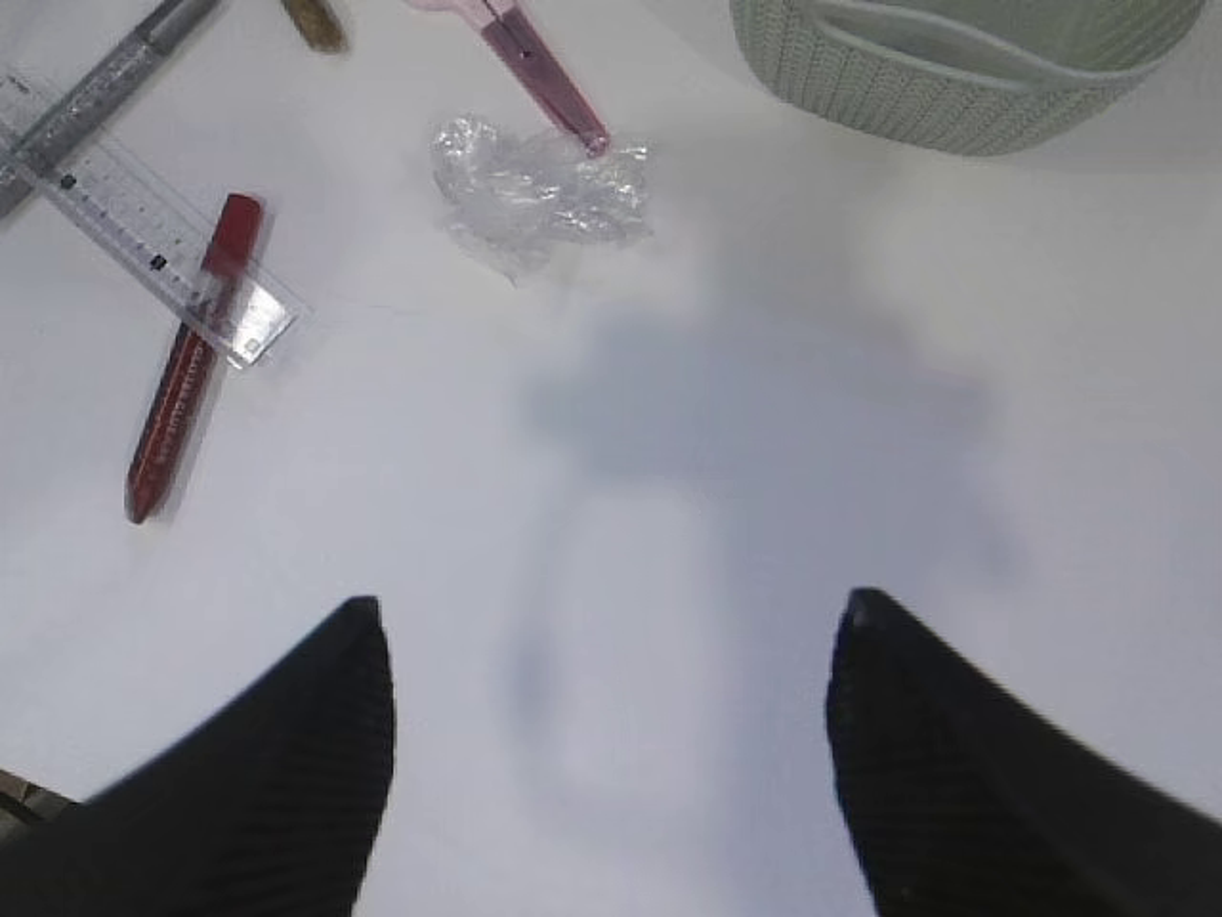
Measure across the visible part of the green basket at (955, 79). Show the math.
True size: about 14.1 cm
Edge pixels: (755, 78), (1148, 78)
Size in the image = 1148 - 755 = 393 px
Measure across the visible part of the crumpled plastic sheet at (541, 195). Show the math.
True size: about 8.1 cm
Edge pixels: (443, 195), (646, 195)
Size in the image = 646 - 443 = 203 px
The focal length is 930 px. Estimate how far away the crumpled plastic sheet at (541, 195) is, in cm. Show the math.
Depth = focal length * true size / size in the image = 930 * 8.1 / 203 = 37.1 cm
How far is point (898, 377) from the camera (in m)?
0.360
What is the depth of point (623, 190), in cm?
37.3
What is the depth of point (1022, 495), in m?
0.352
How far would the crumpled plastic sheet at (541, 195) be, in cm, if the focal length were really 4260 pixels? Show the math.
Depth = focal length * true size / size in the image = 4260 * 8.1 / 203 = 170.0 cm
